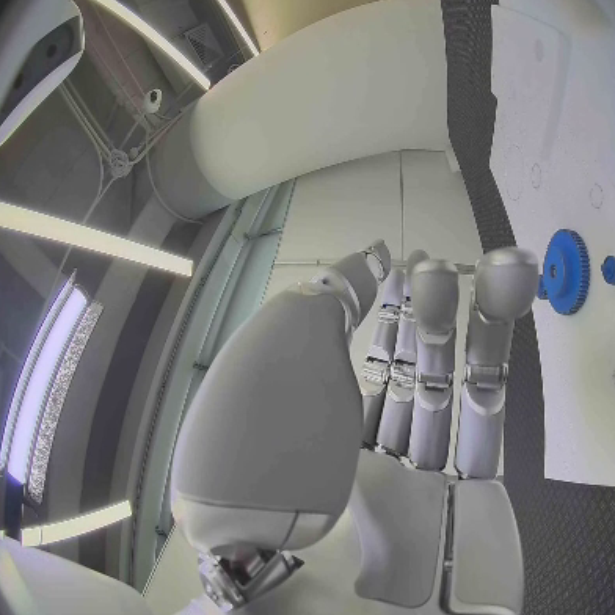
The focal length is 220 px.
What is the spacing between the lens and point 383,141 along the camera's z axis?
45.11 inches

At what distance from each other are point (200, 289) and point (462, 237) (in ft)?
6.12

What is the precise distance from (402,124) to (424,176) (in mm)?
327

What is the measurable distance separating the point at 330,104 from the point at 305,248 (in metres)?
0.72

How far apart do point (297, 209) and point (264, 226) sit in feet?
2.09

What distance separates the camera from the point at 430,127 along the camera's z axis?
984mm

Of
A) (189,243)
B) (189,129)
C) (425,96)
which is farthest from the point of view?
(189,243)

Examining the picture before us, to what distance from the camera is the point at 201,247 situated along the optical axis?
1740 millimetres

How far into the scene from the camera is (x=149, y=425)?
41.90 inches

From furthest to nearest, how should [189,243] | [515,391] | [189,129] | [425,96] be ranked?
[189,243]
[189,129]
[425,96]
[515,391]

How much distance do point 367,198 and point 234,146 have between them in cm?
93.9

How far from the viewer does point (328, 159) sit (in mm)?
1318

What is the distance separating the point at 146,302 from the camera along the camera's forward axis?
1.35m

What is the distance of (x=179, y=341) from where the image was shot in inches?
55.60

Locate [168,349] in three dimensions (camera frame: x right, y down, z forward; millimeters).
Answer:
(-930, 205, 1262)

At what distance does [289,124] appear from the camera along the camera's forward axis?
114.0cm

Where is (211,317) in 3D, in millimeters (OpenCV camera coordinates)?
(-808, 59, 1702)

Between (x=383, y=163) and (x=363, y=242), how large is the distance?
2.093 ft

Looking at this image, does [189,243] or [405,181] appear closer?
[405,181]

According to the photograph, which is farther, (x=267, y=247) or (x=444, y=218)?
(x=267, y=247)

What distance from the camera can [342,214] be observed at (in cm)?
134.8

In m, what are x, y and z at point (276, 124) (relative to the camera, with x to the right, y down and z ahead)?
(-0.209, -0.896, 1.146)
